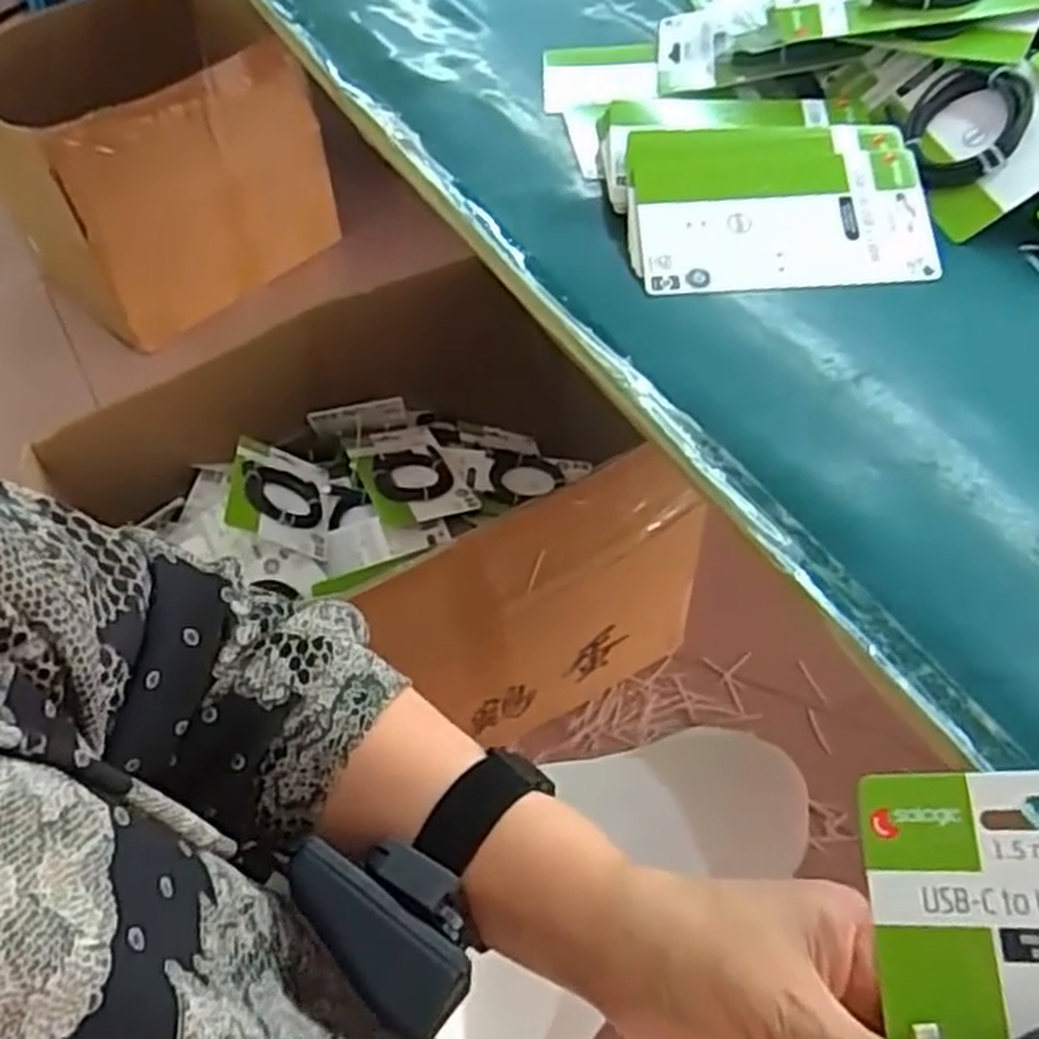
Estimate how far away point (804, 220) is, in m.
0.59
